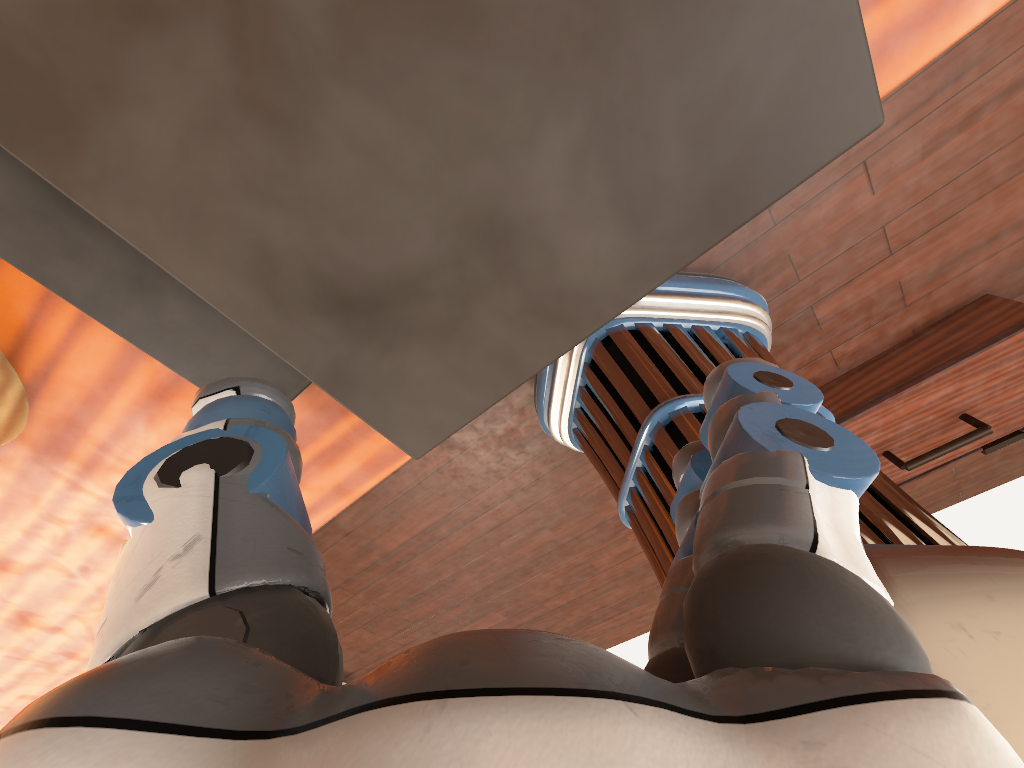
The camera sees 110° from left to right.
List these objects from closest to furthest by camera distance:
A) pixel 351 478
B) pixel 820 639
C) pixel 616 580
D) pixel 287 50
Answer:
pixel 820 639 → pixel 287 50 → pixel 351 478 → pixel 616 580

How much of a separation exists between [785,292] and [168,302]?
3.987ft

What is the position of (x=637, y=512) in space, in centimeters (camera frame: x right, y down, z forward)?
(21.1, 21.6, 61.0)

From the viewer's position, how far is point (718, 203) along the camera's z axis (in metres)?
0.109

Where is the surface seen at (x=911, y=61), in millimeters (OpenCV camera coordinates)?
(148, -120, 135)

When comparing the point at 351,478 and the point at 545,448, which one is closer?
the point at 351,478

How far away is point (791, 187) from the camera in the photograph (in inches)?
4.25

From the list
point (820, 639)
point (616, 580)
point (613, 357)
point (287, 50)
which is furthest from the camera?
point (616, 580)

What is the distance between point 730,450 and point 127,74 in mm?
166

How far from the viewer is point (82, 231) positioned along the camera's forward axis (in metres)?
0.129

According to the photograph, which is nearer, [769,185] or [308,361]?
[769,185]

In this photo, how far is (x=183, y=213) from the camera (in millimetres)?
106

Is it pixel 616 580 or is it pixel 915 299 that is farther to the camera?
pixel 616 580

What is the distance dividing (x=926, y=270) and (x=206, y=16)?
1463 millimetres

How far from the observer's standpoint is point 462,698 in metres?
0.028

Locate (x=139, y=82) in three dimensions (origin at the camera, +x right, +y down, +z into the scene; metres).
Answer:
(-0.093, -0.075, 0.091)

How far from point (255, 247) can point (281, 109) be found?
39 millimetres

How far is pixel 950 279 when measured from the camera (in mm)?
968

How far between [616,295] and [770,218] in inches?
40.21

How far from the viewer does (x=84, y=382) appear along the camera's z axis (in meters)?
0.190

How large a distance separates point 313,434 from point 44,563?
0.815 feet

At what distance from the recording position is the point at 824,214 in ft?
2.866

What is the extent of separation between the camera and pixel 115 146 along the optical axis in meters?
0.097
